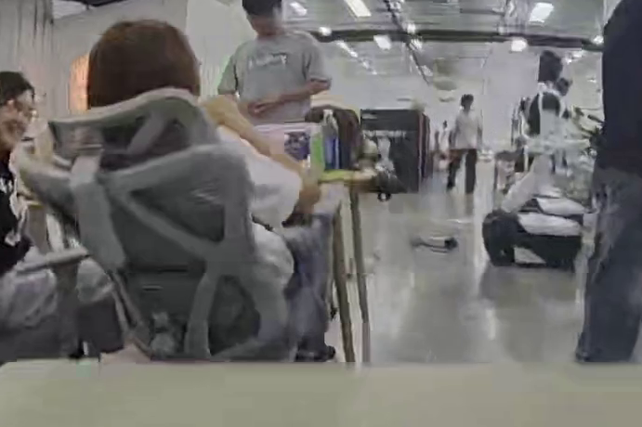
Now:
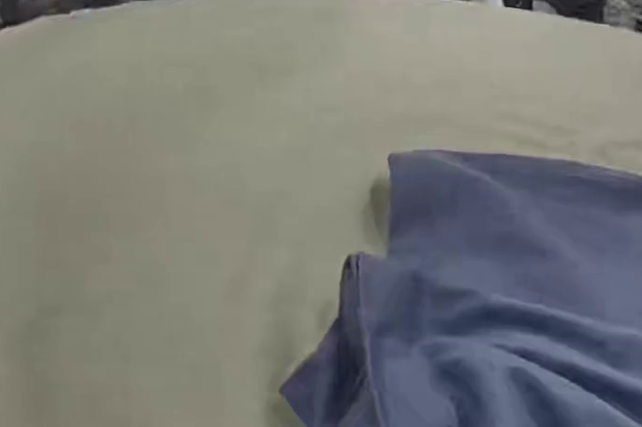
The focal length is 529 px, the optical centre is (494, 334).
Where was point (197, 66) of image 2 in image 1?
out of view
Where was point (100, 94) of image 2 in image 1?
out of view
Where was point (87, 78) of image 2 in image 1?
out of view
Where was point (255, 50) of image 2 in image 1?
out of view
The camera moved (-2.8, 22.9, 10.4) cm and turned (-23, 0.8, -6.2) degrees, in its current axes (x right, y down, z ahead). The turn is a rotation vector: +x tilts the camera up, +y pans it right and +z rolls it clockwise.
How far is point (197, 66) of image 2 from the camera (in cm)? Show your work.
Match in image 1: out of view, so can't triangulate
Depth ≈ 39.5 cm
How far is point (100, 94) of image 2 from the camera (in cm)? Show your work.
Match in image 1: out of view, so can't triangulate
Depth ≈ 34.0 cm
